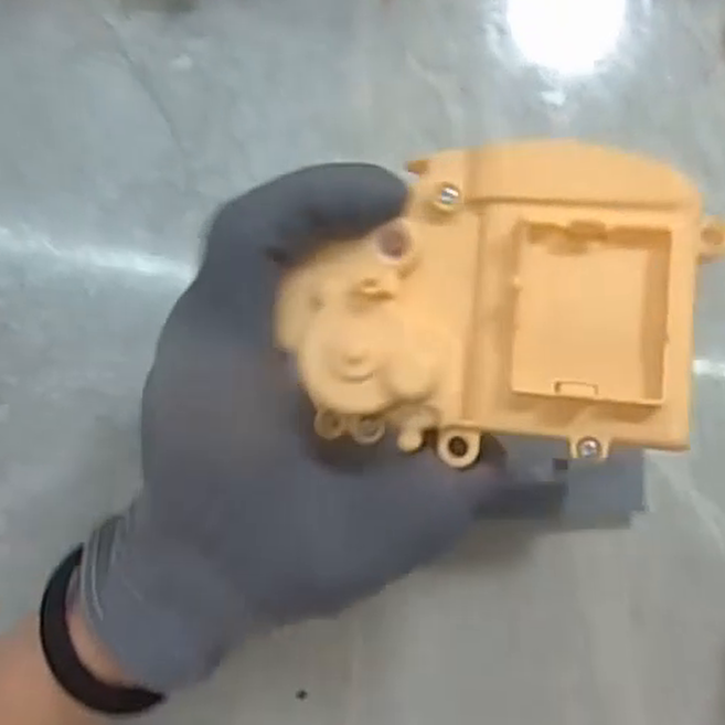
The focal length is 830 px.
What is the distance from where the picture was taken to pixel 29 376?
12.53 inches

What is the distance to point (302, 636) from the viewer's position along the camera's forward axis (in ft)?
1.049

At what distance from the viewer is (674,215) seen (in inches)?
7.42

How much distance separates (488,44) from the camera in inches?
13.15

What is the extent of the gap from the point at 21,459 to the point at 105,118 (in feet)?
0.447

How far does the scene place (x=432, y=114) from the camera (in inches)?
13.00

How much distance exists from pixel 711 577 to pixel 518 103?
199 millimetres

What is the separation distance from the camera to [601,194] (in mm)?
193

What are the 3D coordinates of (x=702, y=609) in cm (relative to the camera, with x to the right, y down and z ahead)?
(12.9, 9.3, 33.3)

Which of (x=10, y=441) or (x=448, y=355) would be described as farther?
(x=10, y=441)

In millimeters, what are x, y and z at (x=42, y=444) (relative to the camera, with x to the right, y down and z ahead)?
(-123, 31, 318)

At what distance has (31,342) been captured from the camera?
0.319 meters

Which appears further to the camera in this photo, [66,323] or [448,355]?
[66,323]

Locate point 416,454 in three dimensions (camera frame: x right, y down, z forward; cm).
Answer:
(1.2, 2.1, 19.5)

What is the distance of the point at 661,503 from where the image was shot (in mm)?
332

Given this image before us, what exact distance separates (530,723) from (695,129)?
0.791 ft

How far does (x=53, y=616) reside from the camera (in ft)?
0.757

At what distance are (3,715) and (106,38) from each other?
9.63 inches

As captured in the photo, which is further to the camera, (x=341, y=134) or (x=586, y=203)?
(x=341, y=134)

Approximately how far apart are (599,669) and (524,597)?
1.51 inches

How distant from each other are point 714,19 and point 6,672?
1.154 feet
